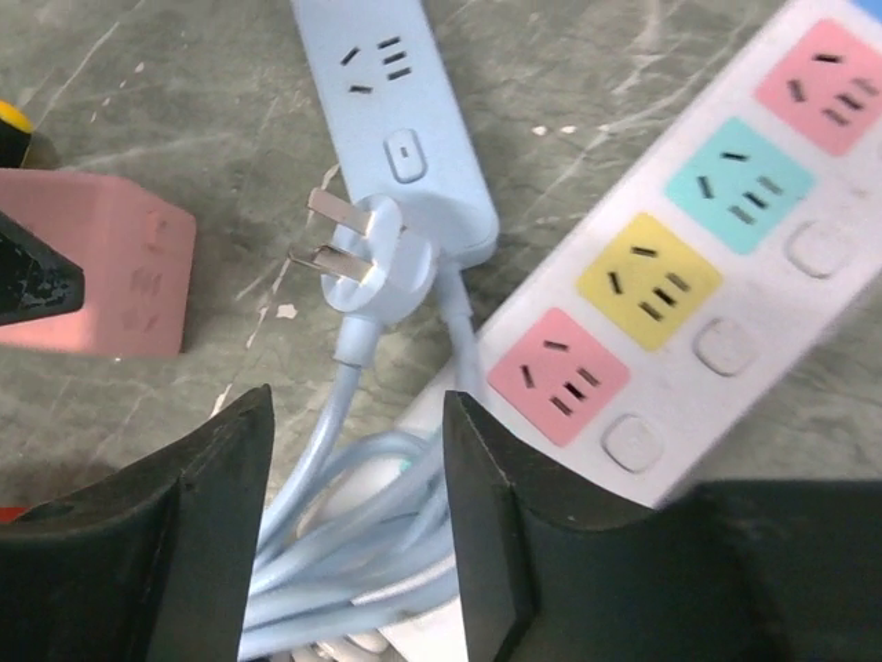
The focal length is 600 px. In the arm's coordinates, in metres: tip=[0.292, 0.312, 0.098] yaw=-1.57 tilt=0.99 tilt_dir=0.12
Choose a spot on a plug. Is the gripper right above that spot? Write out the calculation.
Plug: pixel (378, 258)
Going straight down, the gripper lands at: (408, 400)
Offset right in the image ≈ 0.000 m
Offset up in the image ≈ 0.041 m
Image right, in the arm's axes = (cos(yaw), sin(yaw)) = (cos(-1.57), sin(-1.57)) = (0.001, -1.000)
Image up, in the arm's axes = (-sin(yaw), cos(yaw)) = (1.000, 0.001)
Move = offset right × image right + offset up × image up = 0.000 × (0.001, -1.000) + 0.041 × (1.000, 0.001) = (0.041, 0.000) m
New position = tip + move = (0.292, 0.312) + (0.041, 0.000) = (0.333, 0.312) m
Length of the move = √(0.041² + 0.000²) = 0.041 m
Lined up (within 0.02 m)? 0.041 ≥ 0.02, so no
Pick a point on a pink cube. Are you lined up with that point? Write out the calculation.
Pink cube: pixel (115, 228)
Going straight down, the gripper lands at: (408, 400)
Offset right in the image ≈ -0.085 m
Offset up in the image ≈ 0.055 m
Image right, in the arm's axes = (cos(yaw), sin(yaw)) = (cos(-1.57), sin(-1.57)) = (0.001, -1.000)
Image up, in the arm's axes = (-sin(yaw), cos(yaw)) = (1.000, 0.001)
Move = offset right × image right + offset up × image up = -0.085 × (0.001, -1.000) + 0.055 × (1.000, 0.001) = (0.055, 0.085) m
New position = tip + move = (0.292, 0.312) + (0.055, 0.085) = (0.347, 0.397) m
Length of the move = √(0.055² + 0.085²) = 0.101 m
Lined up (within 0.02 m)? 0.101 ≥ 0.02, so no
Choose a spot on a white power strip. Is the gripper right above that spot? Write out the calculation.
White power strip: pixel (706, 275)
Going straight down, the gripper lands at: (408, 400)
Offset right in the image ≈ 0.100 m
Offset up in the image ≈ 0.040 m
Image right, in the arm's axes = (cos(yaw), sin(yaw)) = (cos(-1.57), sin(-1.57)) = (0.001, -1.000)
Image up, in the arm's axes = (-sin(yaw), cos(yaw)) = (1.000, 0.001)
Move = offset right × image right + offset up × image up = 0.100 × (0.001, -1.000) + 0.040 × (1.000, 0.001) = (0.040, -0.100) m
New position = tip + move = (0.292, 0.312) + (0.040, -0.100) = (0.332, 0.212) m
Length of the move = √(0.040² + (-0.100)²) = 0.108 m
Lined up (within 0.02 m)? 0.108 ≥ 0.02, so no
